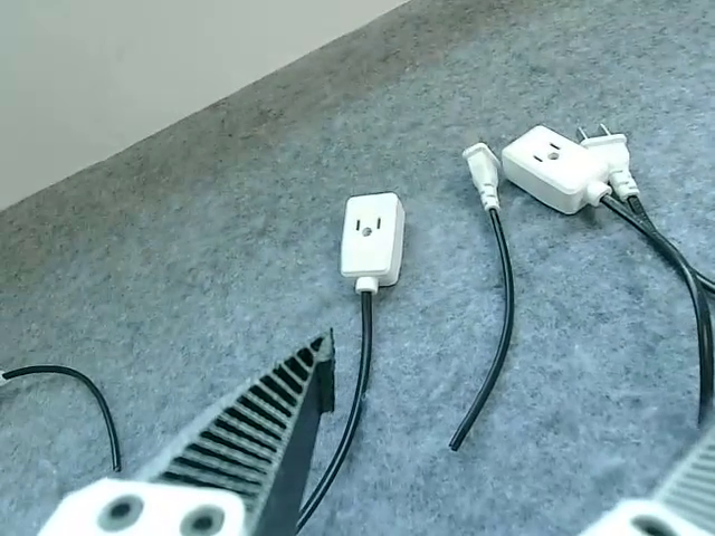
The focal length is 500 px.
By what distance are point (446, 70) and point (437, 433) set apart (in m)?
0.256

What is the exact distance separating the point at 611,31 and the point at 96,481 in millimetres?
402

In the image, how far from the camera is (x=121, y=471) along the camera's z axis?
0.250 m

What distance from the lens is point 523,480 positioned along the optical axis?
197 millimetres

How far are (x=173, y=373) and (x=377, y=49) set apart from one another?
285mm

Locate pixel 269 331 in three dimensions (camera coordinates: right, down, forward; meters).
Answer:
(-0.048, 0.034, 0.273)

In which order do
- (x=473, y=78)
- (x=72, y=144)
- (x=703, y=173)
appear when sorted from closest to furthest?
1. (x=703, y=173)
2. (x=473, y=78)
3. (x=72, y=144)

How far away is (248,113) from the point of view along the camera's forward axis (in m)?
0.401

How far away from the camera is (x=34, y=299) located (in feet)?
1.137

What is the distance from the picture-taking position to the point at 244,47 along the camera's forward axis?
0.409 meters

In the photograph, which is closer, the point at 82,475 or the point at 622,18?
the point at 82,475

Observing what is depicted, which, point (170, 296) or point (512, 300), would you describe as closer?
point (512, 300)

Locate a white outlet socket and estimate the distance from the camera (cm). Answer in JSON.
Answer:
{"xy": [371, 235], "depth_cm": 26.4}

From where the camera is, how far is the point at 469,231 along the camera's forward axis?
10.70 inches

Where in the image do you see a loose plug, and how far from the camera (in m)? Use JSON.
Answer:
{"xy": [480, 168], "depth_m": 0.272}

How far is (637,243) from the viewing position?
23.8cm

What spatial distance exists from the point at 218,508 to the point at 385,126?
0.989 feet

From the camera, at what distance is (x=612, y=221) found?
24.9 centimetres

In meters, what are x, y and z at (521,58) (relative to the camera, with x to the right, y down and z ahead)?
(0.110, -0.141, 0.342)
